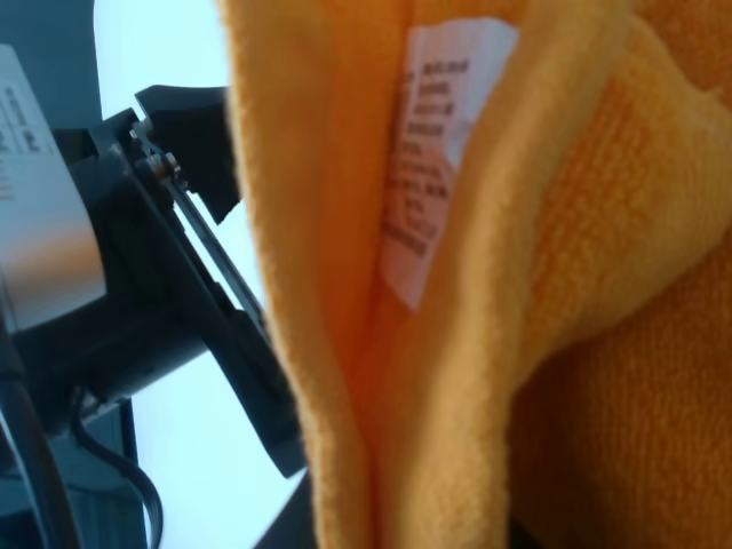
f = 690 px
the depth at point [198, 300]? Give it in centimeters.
About 19.0 cm from the camera.
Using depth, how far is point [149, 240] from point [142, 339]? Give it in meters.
About 0.027 m apart.
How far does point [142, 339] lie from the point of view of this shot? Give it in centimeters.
The camera is 18.8 cm from point [142, 339].
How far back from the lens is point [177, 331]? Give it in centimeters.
It's about 19.1 cm away.
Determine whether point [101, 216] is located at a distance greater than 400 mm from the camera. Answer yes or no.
No
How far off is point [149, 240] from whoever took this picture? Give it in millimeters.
Somewhere near 190 mm.
